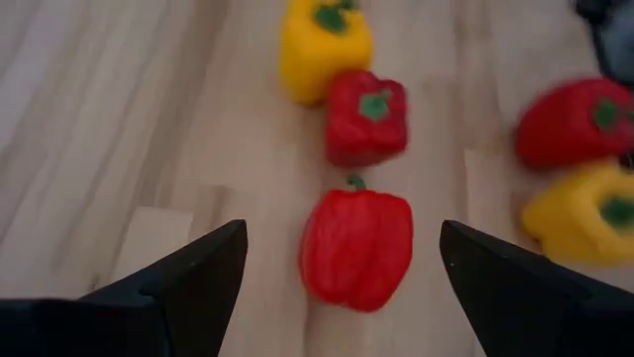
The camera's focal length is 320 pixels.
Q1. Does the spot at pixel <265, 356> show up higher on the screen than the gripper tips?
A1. No.

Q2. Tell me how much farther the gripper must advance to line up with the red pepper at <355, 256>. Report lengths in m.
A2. 0.065 meters.

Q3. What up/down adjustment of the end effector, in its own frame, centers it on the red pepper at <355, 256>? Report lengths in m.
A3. 0.050 meters down.

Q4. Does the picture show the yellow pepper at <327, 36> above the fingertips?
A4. Yes.

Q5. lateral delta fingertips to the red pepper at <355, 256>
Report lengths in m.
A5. 0.011 meters to the right.

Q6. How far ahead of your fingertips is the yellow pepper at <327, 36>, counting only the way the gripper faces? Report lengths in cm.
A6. 15.1 centimeters.

